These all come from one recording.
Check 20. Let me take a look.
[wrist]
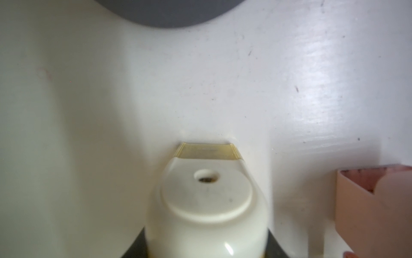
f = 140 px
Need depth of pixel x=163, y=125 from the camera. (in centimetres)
Around 12.0 centimetres.
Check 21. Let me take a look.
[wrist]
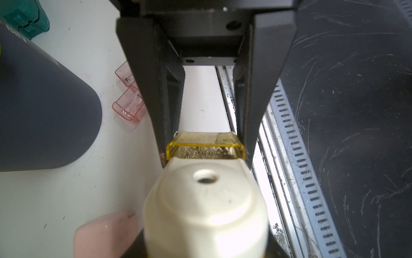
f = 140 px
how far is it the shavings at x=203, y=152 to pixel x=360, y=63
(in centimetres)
Roughly 44.4 centimetres.
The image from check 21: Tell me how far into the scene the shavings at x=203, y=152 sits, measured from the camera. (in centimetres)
The shavings at x=203, y=152 sits about 9.0 centimetres away.
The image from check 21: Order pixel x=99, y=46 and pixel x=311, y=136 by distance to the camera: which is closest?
Pixel x=311, y=136 sits closer.
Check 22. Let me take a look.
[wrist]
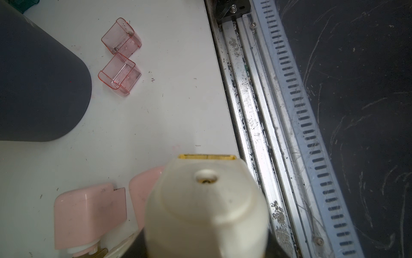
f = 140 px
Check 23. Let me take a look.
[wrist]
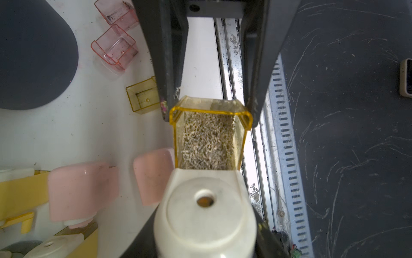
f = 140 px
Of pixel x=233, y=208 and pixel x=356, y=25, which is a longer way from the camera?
The farther one is pixel x=356, y=25.
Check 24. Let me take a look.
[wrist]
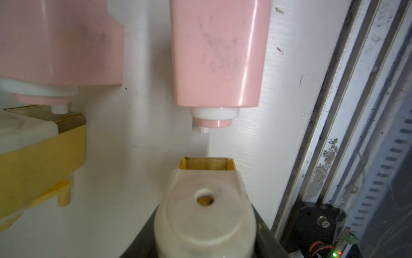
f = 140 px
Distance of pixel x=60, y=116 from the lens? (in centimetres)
About 13.6 centimetres.
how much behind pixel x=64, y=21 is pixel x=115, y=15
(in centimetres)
About 5.6 centimetres.
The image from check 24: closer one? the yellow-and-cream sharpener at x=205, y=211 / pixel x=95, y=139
The yellow-and-cream sharpener at x=205, y=211 is in front.
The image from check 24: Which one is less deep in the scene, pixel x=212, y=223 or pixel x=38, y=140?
Should be pixel x=212, y=223.
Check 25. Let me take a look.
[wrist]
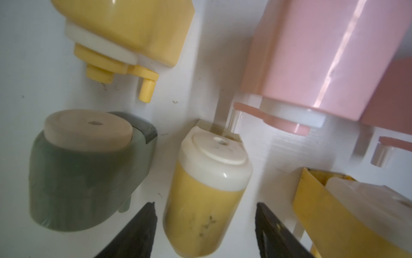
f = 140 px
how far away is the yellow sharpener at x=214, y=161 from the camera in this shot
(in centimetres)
The camera is 7.3 centimetres from the yellow sharpener at x=214, y=161.
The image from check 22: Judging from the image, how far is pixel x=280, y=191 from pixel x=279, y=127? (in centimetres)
~9.6 centimetres
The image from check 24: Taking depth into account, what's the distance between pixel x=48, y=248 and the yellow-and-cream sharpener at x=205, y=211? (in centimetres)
roughly 28.9 centimetres
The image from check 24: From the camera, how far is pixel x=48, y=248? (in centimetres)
Estimated at 20.3 centimetres.
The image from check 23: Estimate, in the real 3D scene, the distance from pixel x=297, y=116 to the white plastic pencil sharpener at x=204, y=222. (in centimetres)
Just about 31.0 centimetres.
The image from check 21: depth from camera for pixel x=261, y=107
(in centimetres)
Looks like 8.2 centimetres.
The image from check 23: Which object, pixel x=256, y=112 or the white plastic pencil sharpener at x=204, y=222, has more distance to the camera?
Pixel x=256, y=112.
